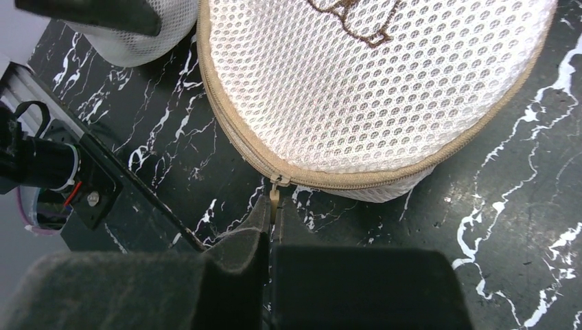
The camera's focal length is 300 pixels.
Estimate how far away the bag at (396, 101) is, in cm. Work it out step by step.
Physical span ≈ 12.7 cm
Endpoints: (209, 101), (507, 101)
Span in pixels = 507 - 209 = 298 px
Distance = focal length × physical span / span in pixels = 300 × 12.7 / 298 = 12.8 cm
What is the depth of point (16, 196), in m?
0.460
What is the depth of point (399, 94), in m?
0.121
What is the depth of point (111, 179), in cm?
37.2
